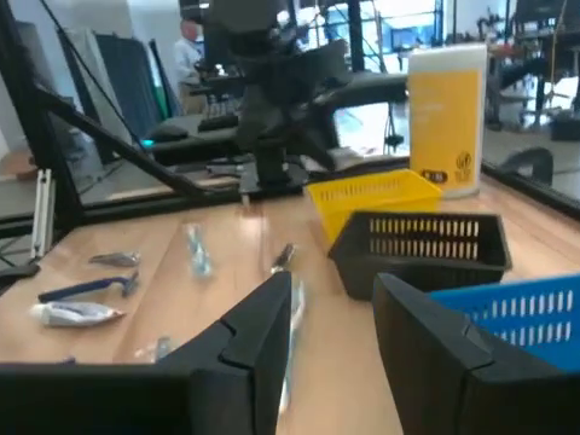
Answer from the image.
In the comparison between pixel 204,144 and pixel 382,242, the closer to the camera is pixel 382,242.
In this image, the depth of pixel 383,338 is roughly 95 mm.
Straight-line distance, pixel 382,242 to pixel 204,144: 649 mm.
From where the picture was taken, pixel 46,120 is about 621 mm away.
Out of pixel 198,259 and pixel 187,184, the one further from the camera is pixel 187,184.
